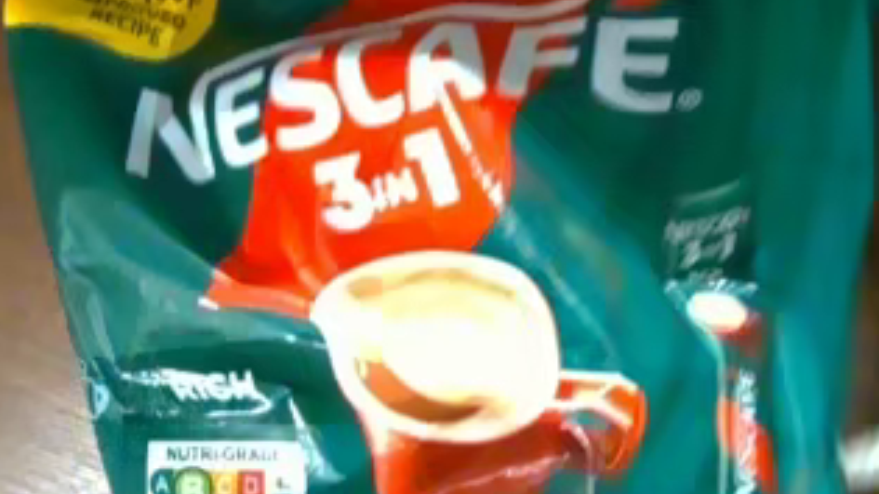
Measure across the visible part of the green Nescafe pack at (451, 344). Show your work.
Actual span ≈ 17.7 cm
Edge pixels: (77, 348), (847, 340)
Span in the image = √((847 − 77)² + (348 − 340)²) = 770 px
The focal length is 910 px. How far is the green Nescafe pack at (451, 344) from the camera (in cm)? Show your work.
Depth = focal length × actual span ÷ span in the image = 910 × 17.7 ÷ 770 = 20.9 cm
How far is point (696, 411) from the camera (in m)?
0.19
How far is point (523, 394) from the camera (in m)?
0.20
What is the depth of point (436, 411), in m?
0.20
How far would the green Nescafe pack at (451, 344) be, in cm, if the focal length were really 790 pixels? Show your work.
Depth = focal length × actual span ÷ span in the image = 790 × 17.7 ÷ 770 = 18.2 cm
